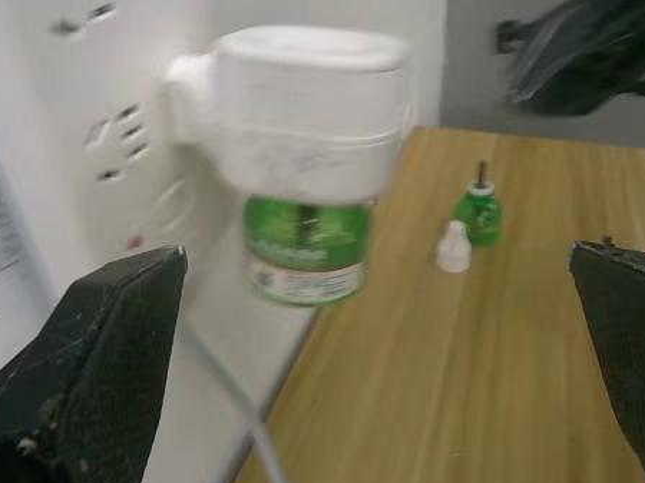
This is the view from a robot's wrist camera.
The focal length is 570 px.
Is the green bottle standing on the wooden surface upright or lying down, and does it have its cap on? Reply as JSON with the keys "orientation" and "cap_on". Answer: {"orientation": "upright", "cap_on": false}
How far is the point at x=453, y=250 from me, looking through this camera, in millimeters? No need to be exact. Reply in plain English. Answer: 459 mm from the camera.
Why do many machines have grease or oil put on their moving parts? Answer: Lubrication reduces friction, so the parts wear more slowly and stay cooler.
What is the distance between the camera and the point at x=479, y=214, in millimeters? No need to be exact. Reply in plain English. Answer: It's about 479 mm away.
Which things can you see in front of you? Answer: I see a white plug-in device with a green bottle, a white panel of sockets, another green bottle, a small white cap, a cable and a wood-grain surface.
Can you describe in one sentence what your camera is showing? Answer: A white plug-in device holding a green bottle is attached to a power strip or socket panel above a wooden surface, where a small green bottle stands beside a white cap, with dark gripper fingers at the sides.
